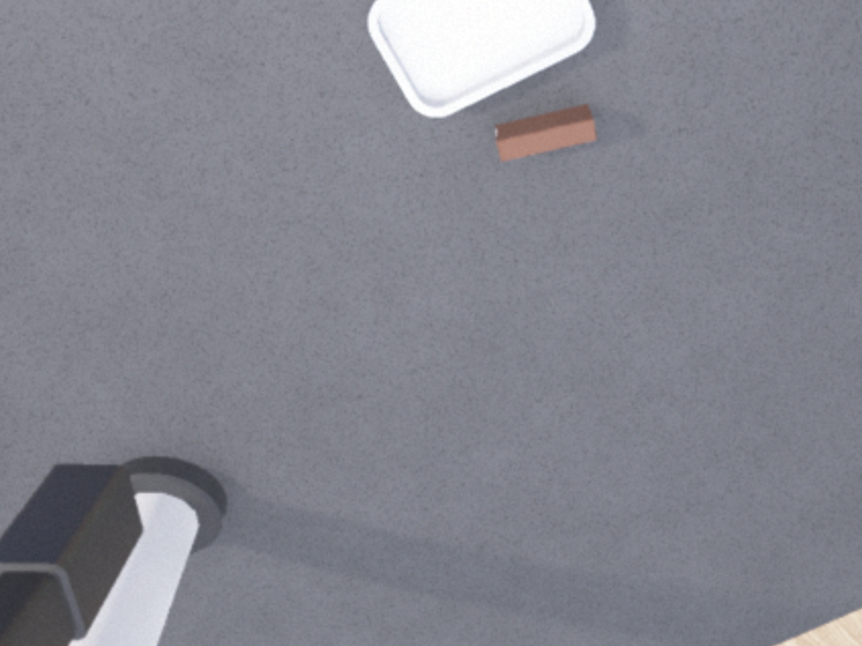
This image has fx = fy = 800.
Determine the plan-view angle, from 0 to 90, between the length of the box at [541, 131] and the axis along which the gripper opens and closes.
14 deg
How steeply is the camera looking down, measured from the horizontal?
54 deg
